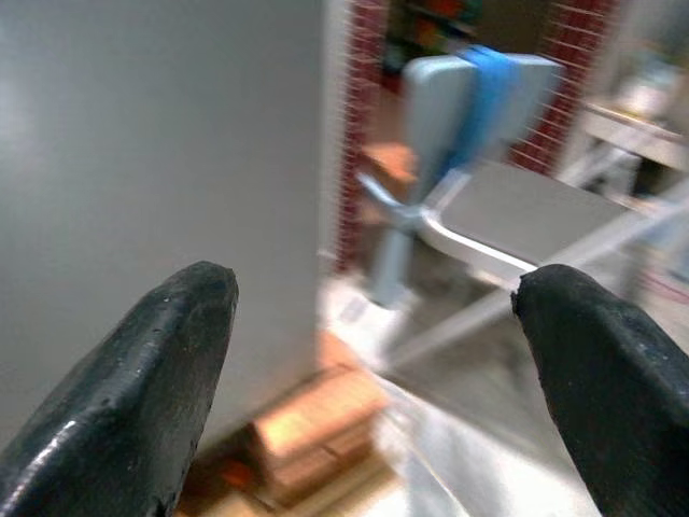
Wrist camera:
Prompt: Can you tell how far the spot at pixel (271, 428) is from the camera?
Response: Around 26.3 inches.

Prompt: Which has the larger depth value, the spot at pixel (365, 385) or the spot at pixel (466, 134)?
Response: Probably the spot at pixel (466, 134).

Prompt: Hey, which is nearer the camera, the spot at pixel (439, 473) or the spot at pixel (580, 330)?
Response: The spot at pixel (580, 330), by the look of it.

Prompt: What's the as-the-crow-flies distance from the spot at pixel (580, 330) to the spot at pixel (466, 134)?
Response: About 35.1 inches.

